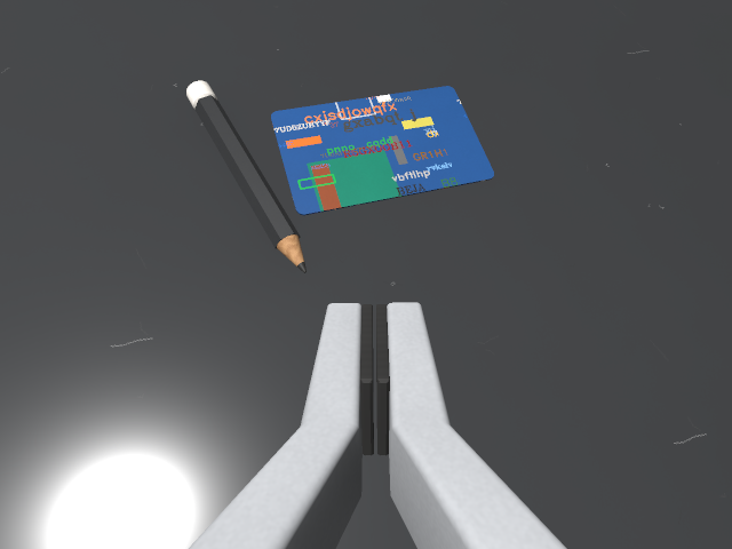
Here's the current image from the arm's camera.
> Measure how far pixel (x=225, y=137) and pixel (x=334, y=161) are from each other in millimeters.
44
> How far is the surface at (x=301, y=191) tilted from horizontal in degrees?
0
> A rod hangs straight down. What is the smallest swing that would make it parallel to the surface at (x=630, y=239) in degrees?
90
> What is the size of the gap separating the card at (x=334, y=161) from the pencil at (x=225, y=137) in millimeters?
7
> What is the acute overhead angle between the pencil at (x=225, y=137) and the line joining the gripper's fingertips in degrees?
59
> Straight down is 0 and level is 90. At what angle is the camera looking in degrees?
26
